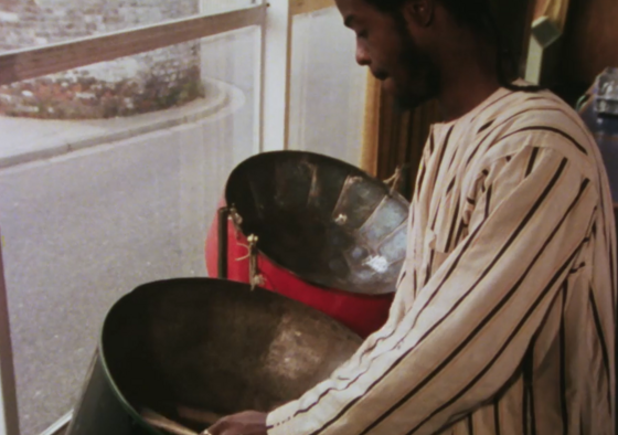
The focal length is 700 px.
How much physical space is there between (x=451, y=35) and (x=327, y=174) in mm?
895

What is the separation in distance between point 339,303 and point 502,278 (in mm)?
624

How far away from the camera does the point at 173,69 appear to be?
2250mm

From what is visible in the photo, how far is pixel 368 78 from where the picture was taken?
2617 mm

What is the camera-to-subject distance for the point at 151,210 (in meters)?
2.67

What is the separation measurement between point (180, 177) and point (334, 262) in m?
1.24

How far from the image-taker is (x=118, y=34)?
1.63 m

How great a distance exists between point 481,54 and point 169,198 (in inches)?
79.6

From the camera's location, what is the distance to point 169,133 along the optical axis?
2604mm

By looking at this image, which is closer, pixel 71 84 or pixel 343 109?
pixel 71 84

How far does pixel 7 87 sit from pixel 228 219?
22.4 inches

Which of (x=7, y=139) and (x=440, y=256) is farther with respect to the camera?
(x=7, y=139)

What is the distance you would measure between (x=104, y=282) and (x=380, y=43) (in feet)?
5.64

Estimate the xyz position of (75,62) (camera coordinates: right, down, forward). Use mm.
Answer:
(-503, -334, 1505)

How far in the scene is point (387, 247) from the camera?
162 centimetres

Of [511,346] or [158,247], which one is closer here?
[511,346]

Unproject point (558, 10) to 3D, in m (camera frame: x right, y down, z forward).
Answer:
(1.88, -1.56, 5.26)

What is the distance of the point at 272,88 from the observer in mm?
2387

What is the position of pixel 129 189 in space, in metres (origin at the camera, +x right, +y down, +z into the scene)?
(-0.66, -0.10, 2.57)

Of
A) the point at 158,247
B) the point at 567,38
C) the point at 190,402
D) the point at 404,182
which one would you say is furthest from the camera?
the point at 567,38

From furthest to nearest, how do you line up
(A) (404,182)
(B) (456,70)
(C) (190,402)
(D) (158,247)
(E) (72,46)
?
(D) (158,247), (A) (404,182), (E) (72,46), (C) (190,402), (B) (456,70)

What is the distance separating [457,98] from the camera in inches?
34.4

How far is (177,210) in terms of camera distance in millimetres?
2723
